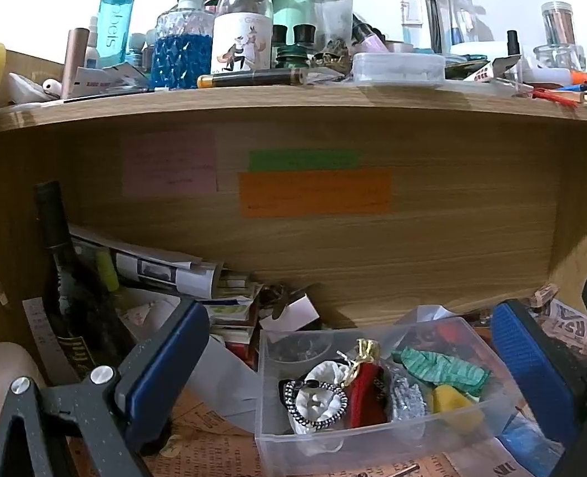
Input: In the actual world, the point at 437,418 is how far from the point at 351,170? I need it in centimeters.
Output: About 32.5 cm, straight-line.
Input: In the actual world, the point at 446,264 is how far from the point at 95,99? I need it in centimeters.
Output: About 50.2 cm, straight-line.
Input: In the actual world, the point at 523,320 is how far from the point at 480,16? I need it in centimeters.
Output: About 53.4 cm, straight-line.
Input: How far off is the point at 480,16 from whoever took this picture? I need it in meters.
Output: 0.394 m or so.
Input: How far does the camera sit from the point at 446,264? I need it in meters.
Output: Estimated at 0.494 m.
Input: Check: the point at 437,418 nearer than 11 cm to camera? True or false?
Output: False.
